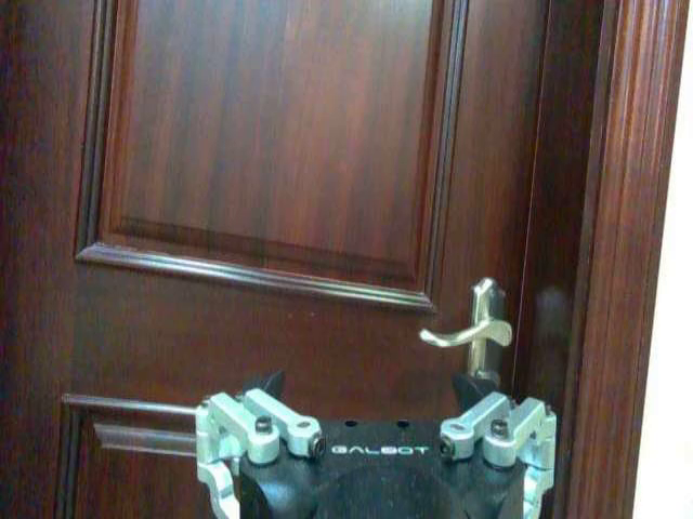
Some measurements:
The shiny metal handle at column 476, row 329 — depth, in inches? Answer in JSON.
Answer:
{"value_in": 17.2}
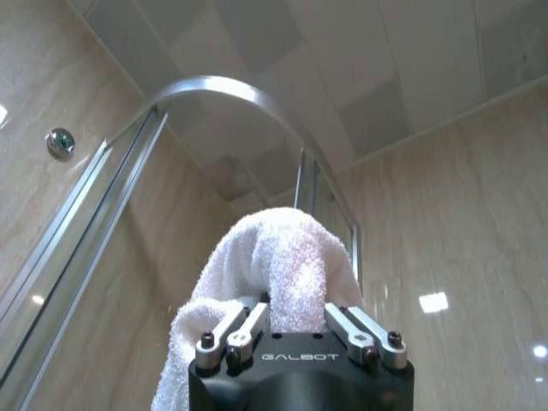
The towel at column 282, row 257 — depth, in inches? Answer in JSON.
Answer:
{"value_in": 7.7}
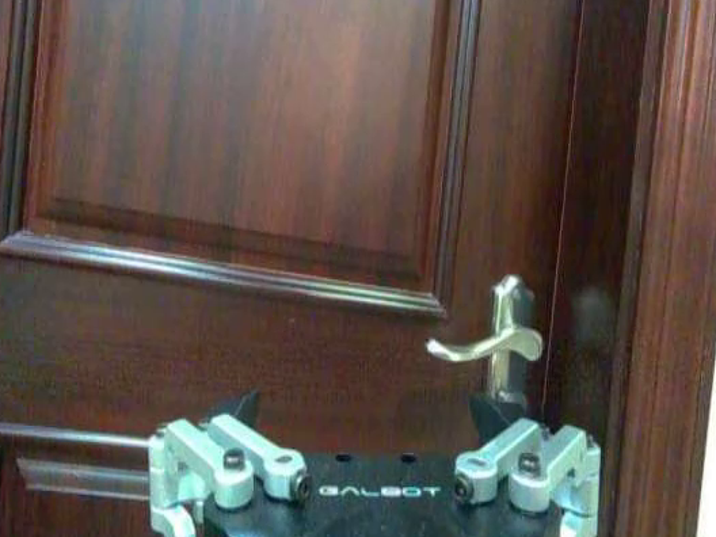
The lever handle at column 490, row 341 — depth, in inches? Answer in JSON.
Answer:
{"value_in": 17.3}
